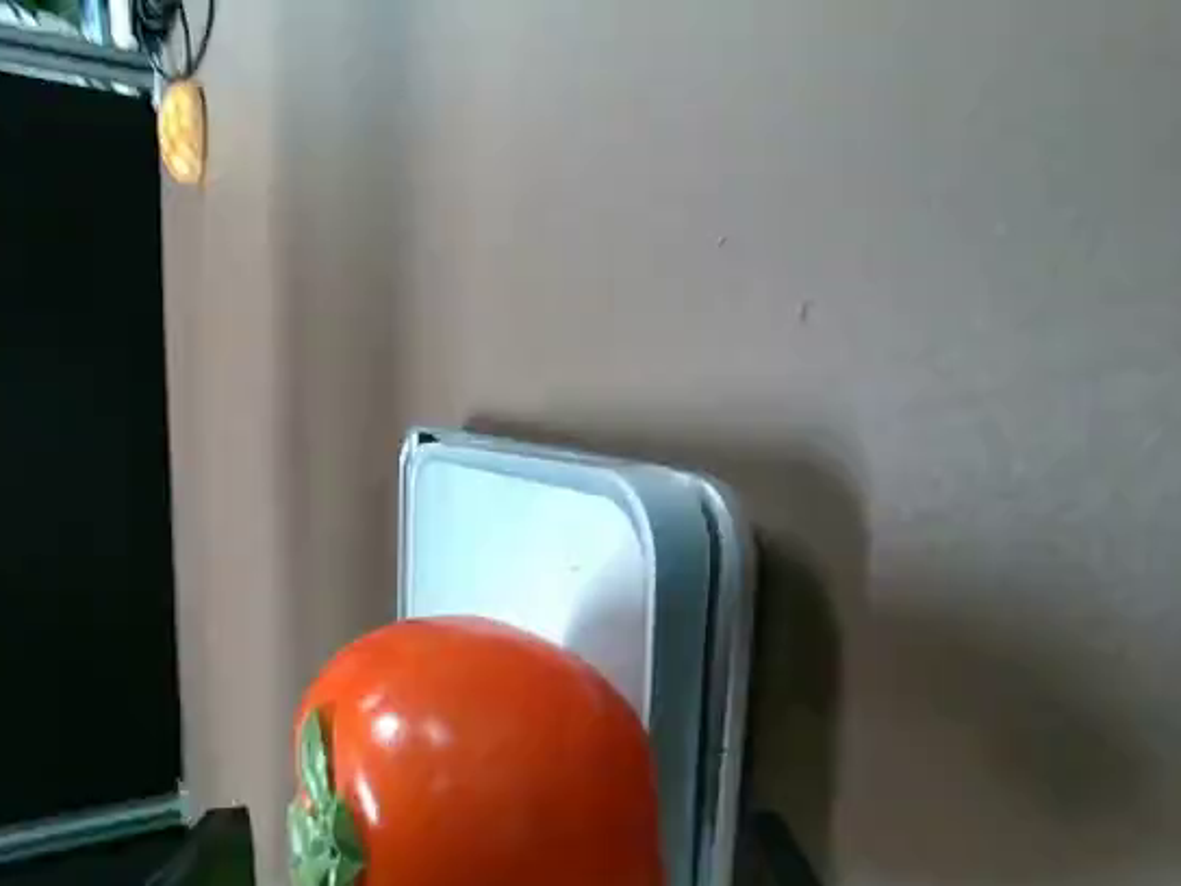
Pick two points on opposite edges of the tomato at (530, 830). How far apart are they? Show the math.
Physical size ≈ 6.6 cm
Edges: (294, 830), (658, 830)
Apparent size = 658 - 294 = 364 px
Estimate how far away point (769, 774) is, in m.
0.198
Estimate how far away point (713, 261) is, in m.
0.205
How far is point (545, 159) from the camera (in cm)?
27.1
